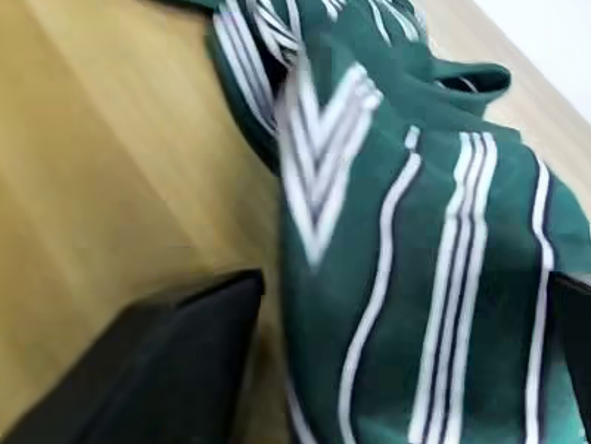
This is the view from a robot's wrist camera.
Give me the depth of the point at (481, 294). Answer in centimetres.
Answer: 9.4
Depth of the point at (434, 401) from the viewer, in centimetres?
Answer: 8.7
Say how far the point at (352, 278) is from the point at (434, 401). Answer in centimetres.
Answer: 3.1
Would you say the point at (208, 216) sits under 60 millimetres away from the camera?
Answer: no
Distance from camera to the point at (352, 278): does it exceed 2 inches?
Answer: yes
